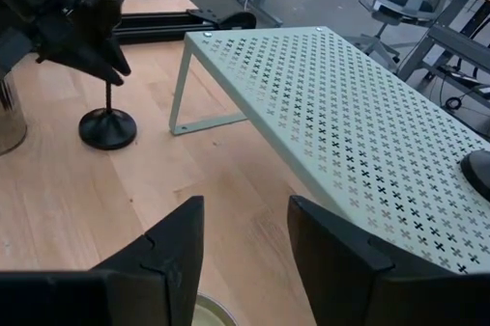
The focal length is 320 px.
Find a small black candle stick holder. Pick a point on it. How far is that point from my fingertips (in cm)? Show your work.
Where the fingertips would meet: at (244, 208), depth ≈ 10.9 cm
Small black candle stick holder: at (108, 127), depth ≈ 36.8 cm
Forward = object depth − fingertip depth = 36.8 − 10.9 = 25.9 cm
Right of the fingertips ≈ -13.4 cm
Down from the fingertips ≈ -5.0 cm
Distance = √(forward² + right² + down²) = √(25.9² + (-13.4)² + (-5.0)²) = 29.6 cm
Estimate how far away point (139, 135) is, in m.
0.391
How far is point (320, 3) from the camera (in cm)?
347.6
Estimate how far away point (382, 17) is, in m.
2.361
